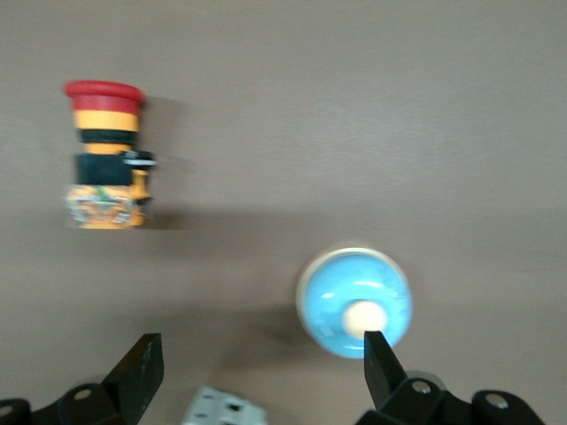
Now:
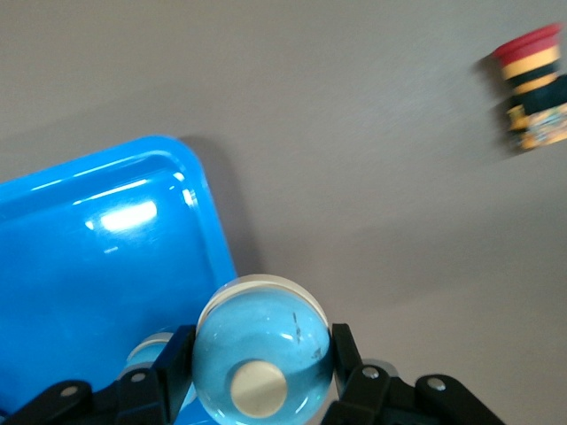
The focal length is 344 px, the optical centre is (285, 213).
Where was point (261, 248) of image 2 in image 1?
out of view
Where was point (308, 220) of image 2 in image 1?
out of view
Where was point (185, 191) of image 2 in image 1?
out of view
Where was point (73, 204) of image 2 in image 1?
out of view
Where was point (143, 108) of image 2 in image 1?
out of view
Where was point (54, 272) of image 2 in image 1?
out of view
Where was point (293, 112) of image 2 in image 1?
out of view
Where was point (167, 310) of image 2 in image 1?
out of view
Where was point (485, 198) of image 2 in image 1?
[49, 268]
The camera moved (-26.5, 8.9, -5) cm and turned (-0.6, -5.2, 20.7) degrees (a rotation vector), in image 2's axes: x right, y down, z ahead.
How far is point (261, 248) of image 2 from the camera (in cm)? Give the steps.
Same point in image 1: out of view, so can't triangulate
Depth by eye ~ 28.4 cm
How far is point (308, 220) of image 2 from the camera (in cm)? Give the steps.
Same point in image 1: out of view, so can't triangulate
Depth by eye ~ 28.1 cm
